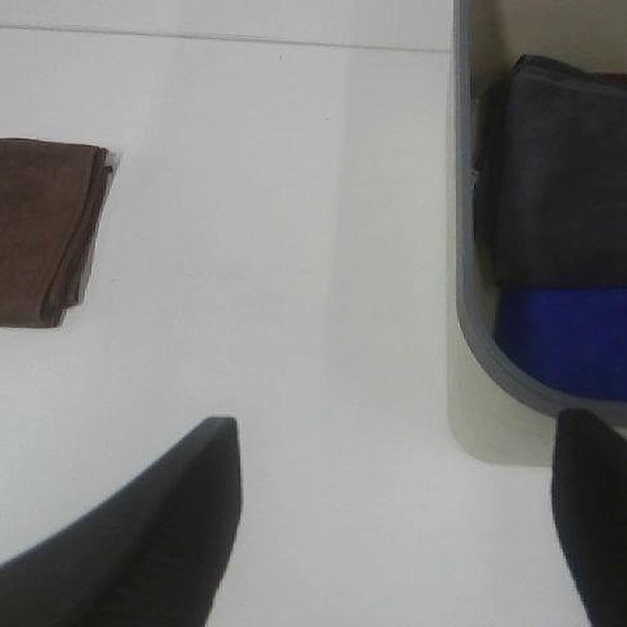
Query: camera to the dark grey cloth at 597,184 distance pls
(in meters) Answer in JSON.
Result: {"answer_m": 0.484}
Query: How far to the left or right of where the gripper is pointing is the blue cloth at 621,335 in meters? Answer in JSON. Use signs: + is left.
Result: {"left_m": -0.162}
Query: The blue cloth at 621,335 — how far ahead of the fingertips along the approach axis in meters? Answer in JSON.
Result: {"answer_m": 0.304}
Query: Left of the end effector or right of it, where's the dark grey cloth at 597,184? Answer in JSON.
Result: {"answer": "right"}
